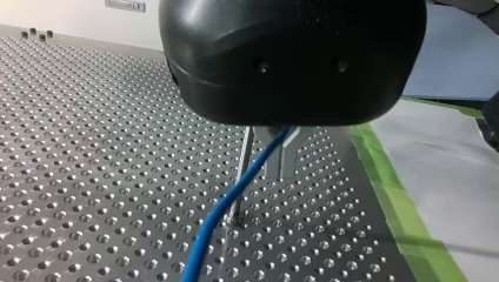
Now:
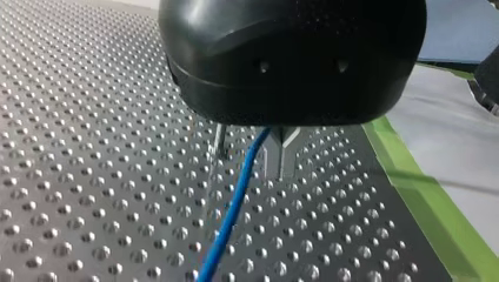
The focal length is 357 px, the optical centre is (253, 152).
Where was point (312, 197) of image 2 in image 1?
[322, 272]
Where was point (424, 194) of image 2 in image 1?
[432, 262]
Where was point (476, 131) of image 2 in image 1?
[483, 178]
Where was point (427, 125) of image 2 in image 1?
[435, 176]
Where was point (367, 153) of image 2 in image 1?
[376, 215]
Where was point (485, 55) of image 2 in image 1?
[494, 93]
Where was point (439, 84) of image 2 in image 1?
[446, 124]
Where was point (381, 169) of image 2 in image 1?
[390, 234]
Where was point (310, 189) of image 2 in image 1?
[320, 262]
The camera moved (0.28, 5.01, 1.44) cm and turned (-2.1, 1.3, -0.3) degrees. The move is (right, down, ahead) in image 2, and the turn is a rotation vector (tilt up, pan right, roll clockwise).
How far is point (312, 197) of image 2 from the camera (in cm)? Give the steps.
Match in image 1: (322, 272)
Lens distortion: small
With the camera's turn undone = (322, 272) rotated by (2.1, -1.3, 0.3) degrees = (312, 257)
Parallax in y = 257 - 197 = 60 px
Pixels from centre = 257 - 152 = 105 px
Depth = (focal length * move down - pixels from centre * move ahead) / parallax = (357 * 5.01 - 105 * 1.44) / 60 = (1788.57 - 151.2) / 60 = 1637.37 / 60 = 27.3 cm
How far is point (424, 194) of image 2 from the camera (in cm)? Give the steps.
Match in image 1: (432, 262)
Lens distortion: small
With the camera's turn undone = (432, 262) rotated by (2.1, -1.3, 0.3) degrees = (420, 248)
Parallax in y = 248 - 194 = 54 px
Pixels from centre = 248 - 152 = 96 px
Depth = (focal length * move down - pixels from centre * move ahead) / parallax = (357 * 5.01 - 96 * 1.44) / 54 = (1788.57 - 138.24) / 54 = 1650.33 / 54 = 30.6 cm
